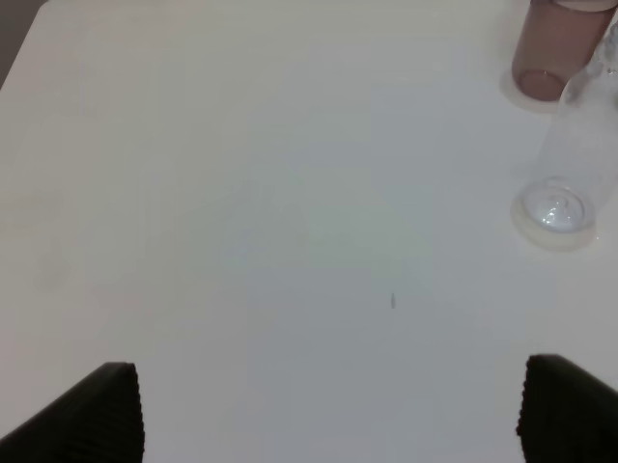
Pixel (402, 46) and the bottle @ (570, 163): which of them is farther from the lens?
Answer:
pixel (402, 46)
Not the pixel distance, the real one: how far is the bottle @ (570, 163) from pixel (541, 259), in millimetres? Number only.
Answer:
71
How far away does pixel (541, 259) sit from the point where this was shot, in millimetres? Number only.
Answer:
426
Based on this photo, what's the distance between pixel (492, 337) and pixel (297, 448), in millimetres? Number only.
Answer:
146
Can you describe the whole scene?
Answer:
The camera looks down on a smooth, whitish tabletop that is mostly empty. A clear, bottle-shaped object and a translucent reddish-brown container stand close together at the upper right, both partly cut off by the frame. Two dark gripper fingers reach in from the lower left and lower right corners.
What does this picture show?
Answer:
It shows a mostly bare, pale surface with a clear glass bottle and a reddish-brown container near the upper right, and dark gripper fingers at the bottom corners.
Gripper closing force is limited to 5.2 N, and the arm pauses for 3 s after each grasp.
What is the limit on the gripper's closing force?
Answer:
5.2 N
